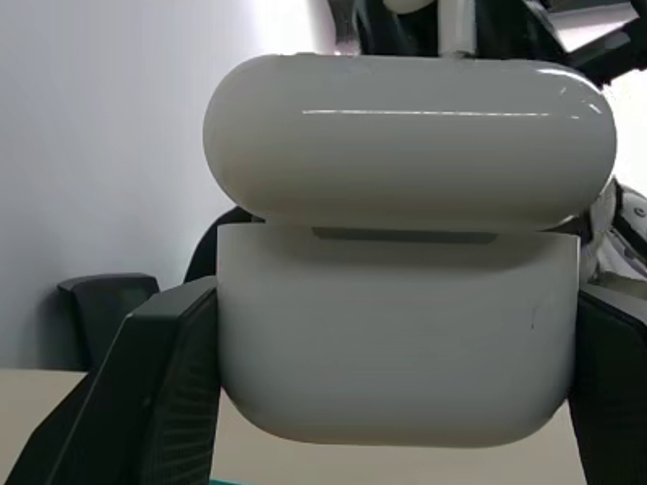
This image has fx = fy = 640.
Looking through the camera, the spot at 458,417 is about 8 cm away.
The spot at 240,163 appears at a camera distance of 8 cm.
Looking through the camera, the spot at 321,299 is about 9 cm away.
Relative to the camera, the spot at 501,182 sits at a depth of 7 cm.
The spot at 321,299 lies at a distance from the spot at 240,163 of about 2 cm.
